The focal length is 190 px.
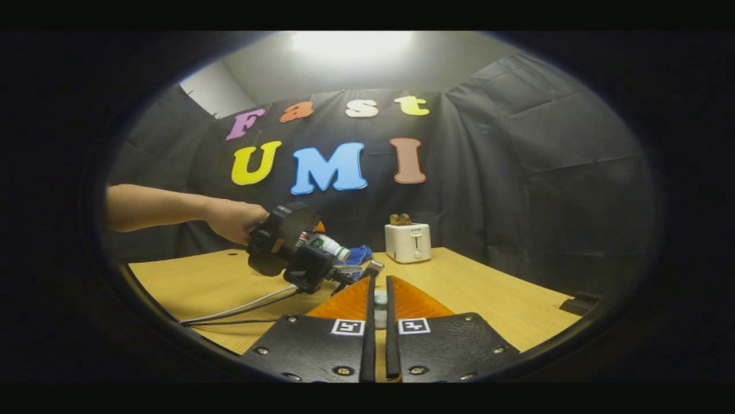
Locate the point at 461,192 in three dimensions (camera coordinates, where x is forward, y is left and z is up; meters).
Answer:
(0.743, -0.417, 0.097)

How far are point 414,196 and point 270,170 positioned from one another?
29.39 inches

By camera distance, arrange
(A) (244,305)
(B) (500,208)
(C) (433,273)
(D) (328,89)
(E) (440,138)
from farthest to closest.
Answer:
1. (D) (328,89)
2. (E) (440,138)
3. (B) (500,208)
4. (C) (433,273)
5. (A) (244,305)

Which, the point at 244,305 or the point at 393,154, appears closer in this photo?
the point at 244,305

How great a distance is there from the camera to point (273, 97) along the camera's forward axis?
1285mm

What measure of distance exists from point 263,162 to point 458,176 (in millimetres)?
1003

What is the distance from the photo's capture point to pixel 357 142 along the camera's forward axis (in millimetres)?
826

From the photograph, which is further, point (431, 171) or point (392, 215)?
point (431, 171)

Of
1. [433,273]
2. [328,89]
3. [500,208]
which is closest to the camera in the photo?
[433,273]

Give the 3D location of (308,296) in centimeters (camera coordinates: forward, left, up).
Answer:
(31.9, 12.4, -19.7)

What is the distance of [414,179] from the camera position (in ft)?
2.613

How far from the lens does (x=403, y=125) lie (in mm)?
828

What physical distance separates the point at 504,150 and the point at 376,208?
25.20 inches

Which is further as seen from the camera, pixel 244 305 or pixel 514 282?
pixel 514 282

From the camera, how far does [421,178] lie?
79.7cm

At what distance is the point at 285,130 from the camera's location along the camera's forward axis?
87.8cm

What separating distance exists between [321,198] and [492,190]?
74.9cm

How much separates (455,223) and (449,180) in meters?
0.227

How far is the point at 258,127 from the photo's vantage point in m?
0.886

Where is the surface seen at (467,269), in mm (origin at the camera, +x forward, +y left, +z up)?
(433, -275, -182)

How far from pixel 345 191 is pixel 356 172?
4.29 inches

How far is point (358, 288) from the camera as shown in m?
0.123

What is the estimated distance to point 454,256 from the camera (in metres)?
0.600
